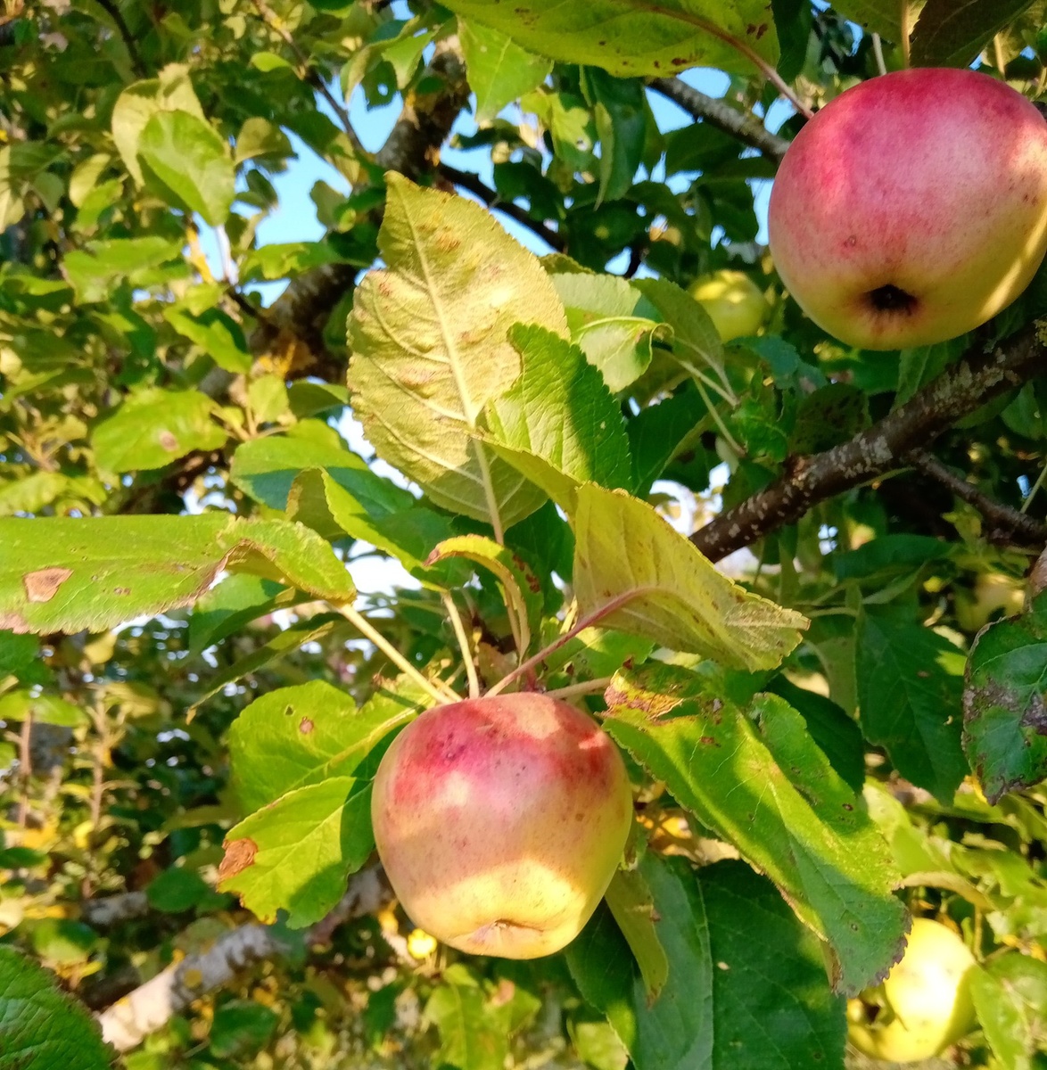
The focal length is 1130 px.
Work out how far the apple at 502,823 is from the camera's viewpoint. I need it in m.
Relative to the camera, the apple at 502,823 sits at a depth of 0.277 m.
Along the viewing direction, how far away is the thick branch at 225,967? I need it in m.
The depth of the thick branch at 225,967 is 0.536 m.
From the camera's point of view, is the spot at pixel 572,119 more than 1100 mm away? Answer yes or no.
no
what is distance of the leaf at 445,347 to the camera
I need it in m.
The distance between the lens and the leaf at 445,347 is 0.320 m.
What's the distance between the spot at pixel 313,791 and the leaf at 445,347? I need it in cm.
The Euclidean distance from the spot at pixel 313,791 to the leaf at 445,347 measures 13.5 cm.
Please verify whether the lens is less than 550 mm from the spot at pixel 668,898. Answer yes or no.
yes
